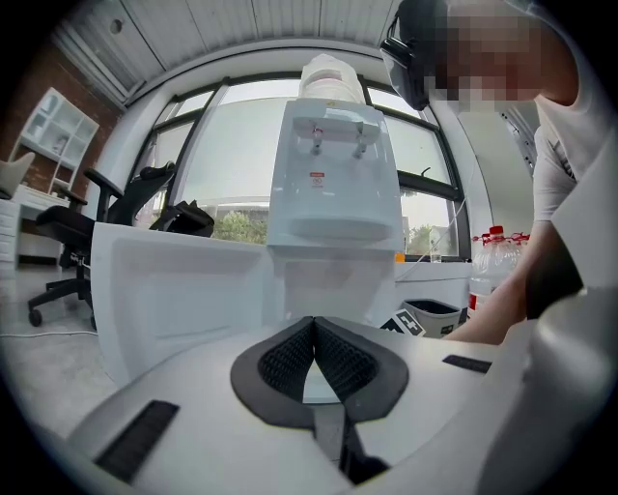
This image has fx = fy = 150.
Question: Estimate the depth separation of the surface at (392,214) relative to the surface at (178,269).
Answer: ~10.7cm

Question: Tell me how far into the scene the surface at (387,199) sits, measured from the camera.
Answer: ~30.5cm

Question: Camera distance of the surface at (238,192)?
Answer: ~99.2cm

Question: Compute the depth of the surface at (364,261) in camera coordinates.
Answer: ~32.3cm

